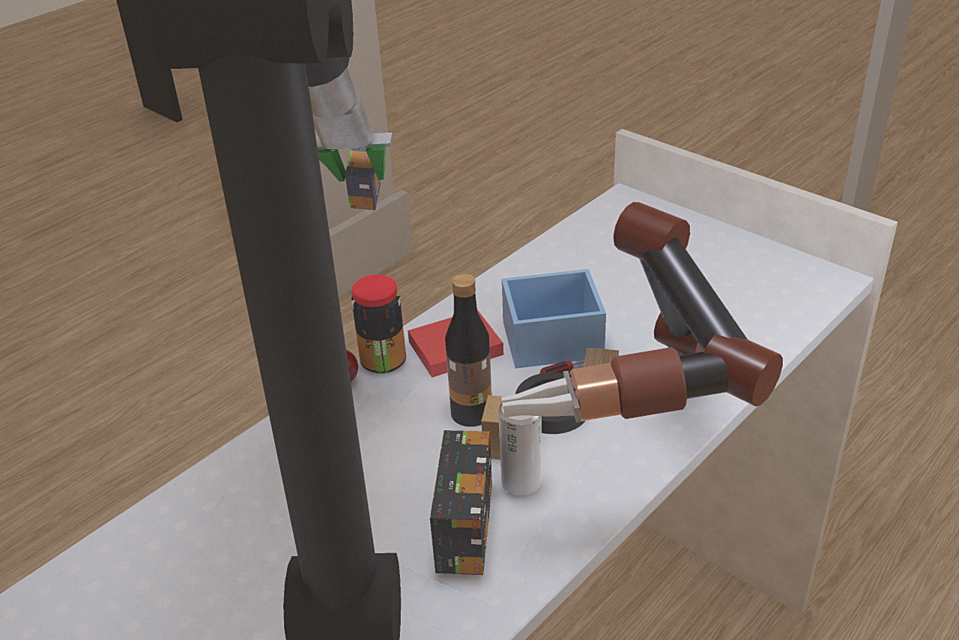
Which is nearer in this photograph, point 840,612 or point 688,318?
point 688,318

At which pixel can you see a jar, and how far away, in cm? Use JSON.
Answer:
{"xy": [378, 323], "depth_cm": 149.6}

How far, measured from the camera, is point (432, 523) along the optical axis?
1199mm

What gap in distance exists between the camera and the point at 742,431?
208.2cm

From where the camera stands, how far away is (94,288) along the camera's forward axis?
3.338 metres

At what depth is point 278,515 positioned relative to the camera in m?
1.340

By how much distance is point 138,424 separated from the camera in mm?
2803

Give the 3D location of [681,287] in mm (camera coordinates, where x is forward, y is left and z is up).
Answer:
(1207, -236, 38)

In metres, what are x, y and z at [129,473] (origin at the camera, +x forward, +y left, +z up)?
(2.655, 0.898, -0.394)

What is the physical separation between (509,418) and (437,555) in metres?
0.186

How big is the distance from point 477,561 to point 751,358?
40.1cm

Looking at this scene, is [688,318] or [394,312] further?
[394,312]

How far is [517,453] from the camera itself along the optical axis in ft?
4.258

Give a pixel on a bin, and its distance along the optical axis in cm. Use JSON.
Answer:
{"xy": [553, 331], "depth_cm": 152.4}

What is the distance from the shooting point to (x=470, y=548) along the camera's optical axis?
122.0cm

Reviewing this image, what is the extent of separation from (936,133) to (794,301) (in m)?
2.685

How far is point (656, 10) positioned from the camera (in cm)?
507.7

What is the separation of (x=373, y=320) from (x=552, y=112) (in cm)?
289.0

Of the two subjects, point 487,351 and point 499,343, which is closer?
point 487,351
